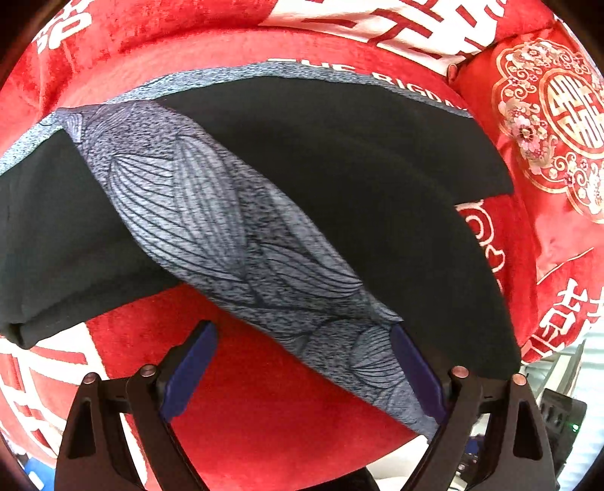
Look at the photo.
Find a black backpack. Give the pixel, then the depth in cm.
No black backpack in view, so I can't say.
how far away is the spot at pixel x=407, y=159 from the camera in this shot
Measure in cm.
16.9 cm
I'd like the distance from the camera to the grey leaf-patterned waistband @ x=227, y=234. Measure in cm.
8.9 cm
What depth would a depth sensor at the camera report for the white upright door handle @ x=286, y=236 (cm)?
The camera can't see the white upright door handle from here.
